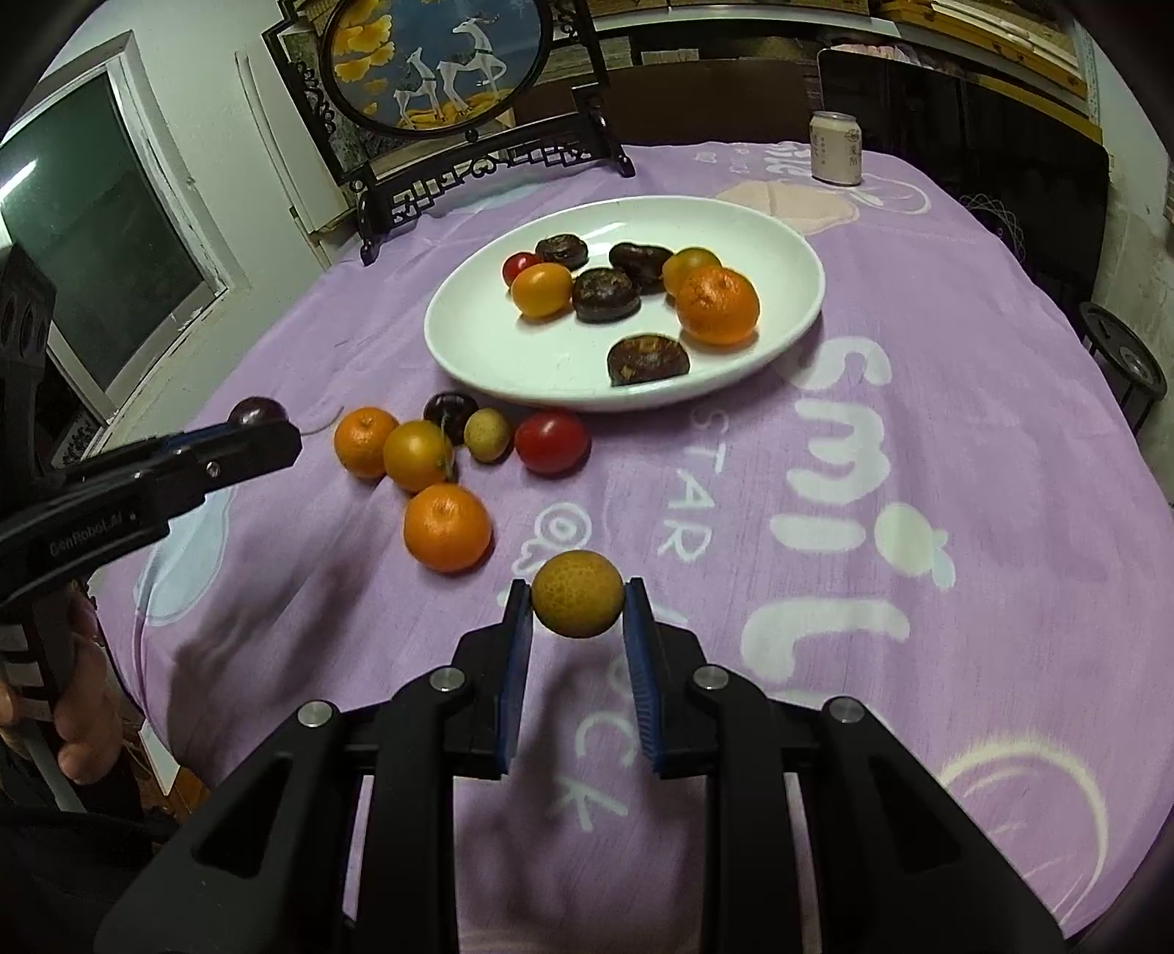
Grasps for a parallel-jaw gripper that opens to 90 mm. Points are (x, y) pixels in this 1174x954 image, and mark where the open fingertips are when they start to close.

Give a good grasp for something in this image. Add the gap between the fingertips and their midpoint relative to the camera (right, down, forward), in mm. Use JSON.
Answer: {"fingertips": [[659, 329], [778, 329]], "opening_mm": 66, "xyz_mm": [75, -82, 229]}

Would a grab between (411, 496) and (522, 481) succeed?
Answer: No

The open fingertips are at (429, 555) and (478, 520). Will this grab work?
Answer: No

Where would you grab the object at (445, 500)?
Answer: [[404, 580], [503, 490]]

